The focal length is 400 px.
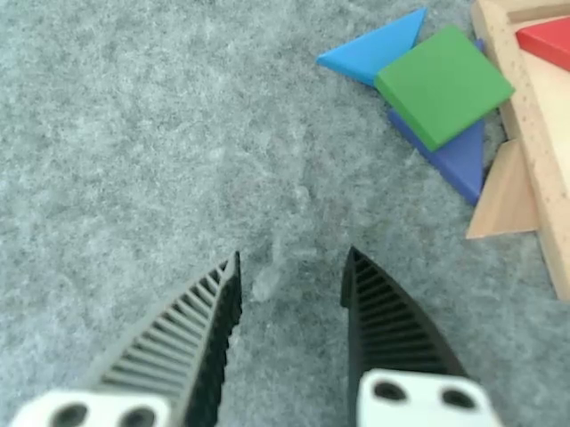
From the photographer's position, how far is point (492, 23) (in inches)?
6.19

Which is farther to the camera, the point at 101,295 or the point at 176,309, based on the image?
the point at 101,295

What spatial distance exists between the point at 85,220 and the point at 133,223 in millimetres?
18

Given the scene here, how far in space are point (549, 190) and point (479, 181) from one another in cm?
2.4

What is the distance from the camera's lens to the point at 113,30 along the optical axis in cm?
17.2

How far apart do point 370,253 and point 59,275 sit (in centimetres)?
11.6

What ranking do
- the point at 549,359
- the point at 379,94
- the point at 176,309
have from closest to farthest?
the point at 176,309 → the point at 549,359 → the point at 379,94

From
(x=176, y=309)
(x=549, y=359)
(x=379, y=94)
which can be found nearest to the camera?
(x=176, y=309)

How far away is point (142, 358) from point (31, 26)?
0.16 m

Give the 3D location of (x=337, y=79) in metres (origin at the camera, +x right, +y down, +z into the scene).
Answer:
(0.021, -0.055, 0.163)

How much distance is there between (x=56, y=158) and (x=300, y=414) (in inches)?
5.27

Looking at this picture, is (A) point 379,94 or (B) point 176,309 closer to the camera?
(B) point 176,309

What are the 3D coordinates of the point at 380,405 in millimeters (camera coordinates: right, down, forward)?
(17, 34, 71)

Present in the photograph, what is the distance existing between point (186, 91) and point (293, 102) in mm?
44

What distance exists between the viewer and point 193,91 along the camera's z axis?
0.17 meters

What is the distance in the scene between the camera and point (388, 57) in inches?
6.07

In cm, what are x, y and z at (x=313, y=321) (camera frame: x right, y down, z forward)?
(1.1, 3.8, 14.3)

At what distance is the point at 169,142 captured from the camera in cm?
16.1

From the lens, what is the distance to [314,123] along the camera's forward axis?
16.0 cm

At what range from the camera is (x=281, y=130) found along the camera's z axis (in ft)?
0.52

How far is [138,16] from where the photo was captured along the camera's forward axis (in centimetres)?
17.4

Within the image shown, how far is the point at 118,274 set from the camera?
0.15 metres

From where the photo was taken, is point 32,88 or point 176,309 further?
point 32,88
